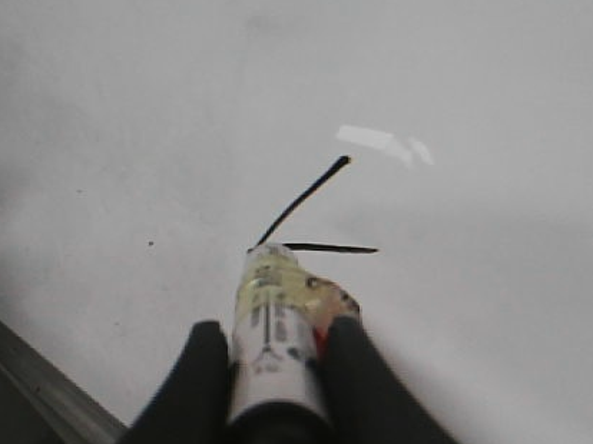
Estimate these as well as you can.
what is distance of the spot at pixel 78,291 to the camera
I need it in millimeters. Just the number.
361

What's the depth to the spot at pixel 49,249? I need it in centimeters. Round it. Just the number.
38

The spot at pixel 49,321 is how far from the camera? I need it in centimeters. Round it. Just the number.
38

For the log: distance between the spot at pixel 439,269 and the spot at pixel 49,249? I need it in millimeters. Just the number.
235

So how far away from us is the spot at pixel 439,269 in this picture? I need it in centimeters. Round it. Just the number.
23

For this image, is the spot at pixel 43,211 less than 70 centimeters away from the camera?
yes

